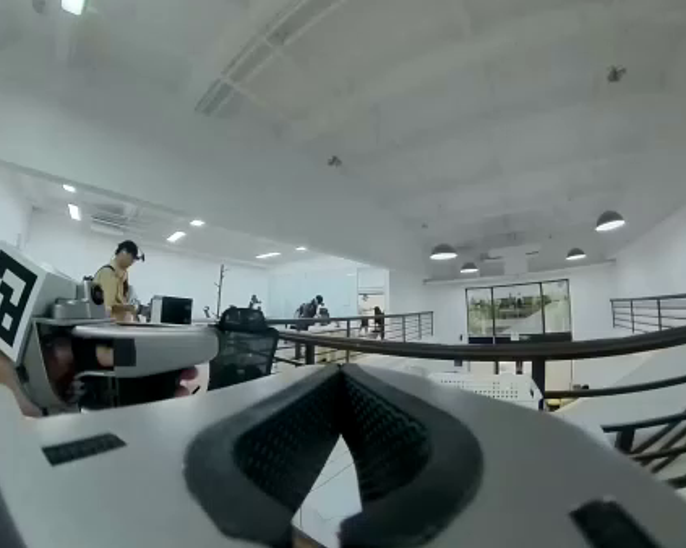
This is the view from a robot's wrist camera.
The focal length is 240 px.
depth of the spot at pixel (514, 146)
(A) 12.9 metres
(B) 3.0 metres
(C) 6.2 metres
B
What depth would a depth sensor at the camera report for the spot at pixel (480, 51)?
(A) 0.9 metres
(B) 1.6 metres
B
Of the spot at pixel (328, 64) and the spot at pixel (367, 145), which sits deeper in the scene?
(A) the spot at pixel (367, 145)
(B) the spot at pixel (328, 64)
A
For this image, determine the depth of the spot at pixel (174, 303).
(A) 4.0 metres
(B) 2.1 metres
B
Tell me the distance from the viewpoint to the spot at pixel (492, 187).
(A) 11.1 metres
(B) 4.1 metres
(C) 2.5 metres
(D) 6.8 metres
B
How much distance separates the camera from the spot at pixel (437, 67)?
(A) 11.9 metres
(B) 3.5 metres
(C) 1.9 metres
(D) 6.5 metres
C
